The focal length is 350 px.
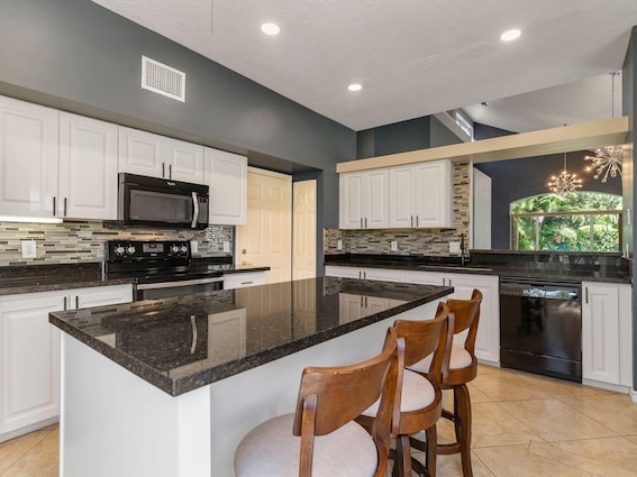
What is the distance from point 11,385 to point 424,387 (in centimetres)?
233

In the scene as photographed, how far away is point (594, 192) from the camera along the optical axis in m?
7.90

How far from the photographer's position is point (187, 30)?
8.84 feet

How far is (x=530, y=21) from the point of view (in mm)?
2521

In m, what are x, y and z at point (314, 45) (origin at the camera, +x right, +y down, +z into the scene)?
(-0.04, -1.57, 2.86)

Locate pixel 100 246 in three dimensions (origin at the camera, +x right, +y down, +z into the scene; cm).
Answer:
(-183, 7, 299)

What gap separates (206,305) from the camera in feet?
4.92

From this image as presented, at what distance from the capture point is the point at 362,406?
85 centimetres

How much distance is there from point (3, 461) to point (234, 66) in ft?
10.5

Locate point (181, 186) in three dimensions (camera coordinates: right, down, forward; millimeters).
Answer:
(-1213, -458, 3139)

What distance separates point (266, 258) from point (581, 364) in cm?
336

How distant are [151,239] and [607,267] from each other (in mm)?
4280

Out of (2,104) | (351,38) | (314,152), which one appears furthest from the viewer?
(314,152)

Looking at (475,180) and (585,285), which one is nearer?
(585,285)

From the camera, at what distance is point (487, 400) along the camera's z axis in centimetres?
265

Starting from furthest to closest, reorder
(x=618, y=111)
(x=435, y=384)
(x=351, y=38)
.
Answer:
(x=618, y=111), (x=351, y=38), (x=435, y=384)

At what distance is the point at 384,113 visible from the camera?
435 centimetres

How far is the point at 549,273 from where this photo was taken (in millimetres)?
3187

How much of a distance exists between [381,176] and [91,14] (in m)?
3.20

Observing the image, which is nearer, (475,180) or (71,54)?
(71,54)

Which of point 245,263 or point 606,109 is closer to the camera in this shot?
point 245,263

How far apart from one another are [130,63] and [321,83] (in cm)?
172

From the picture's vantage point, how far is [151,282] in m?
2.67
